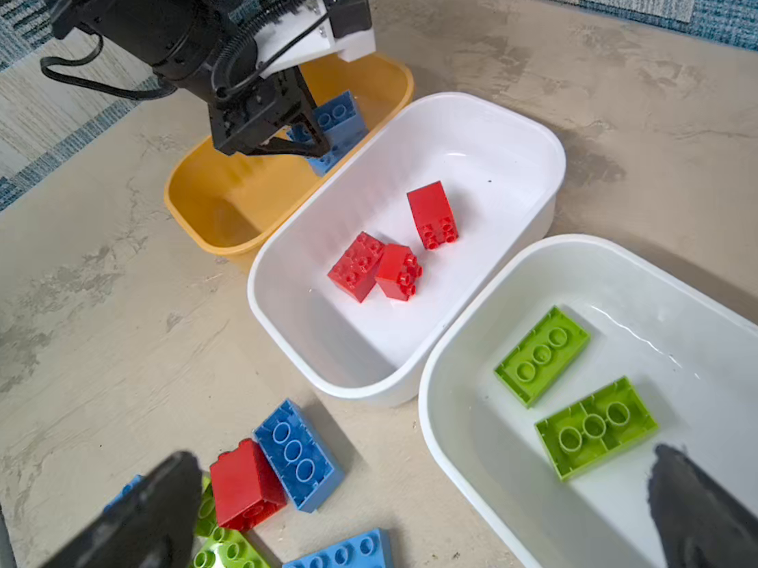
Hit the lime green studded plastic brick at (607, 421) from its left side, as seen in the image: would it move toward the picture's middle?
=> no
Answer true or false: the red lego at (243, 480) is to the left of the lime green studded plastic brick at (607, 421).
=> true
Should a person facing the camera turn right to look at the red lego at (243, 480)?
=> yes
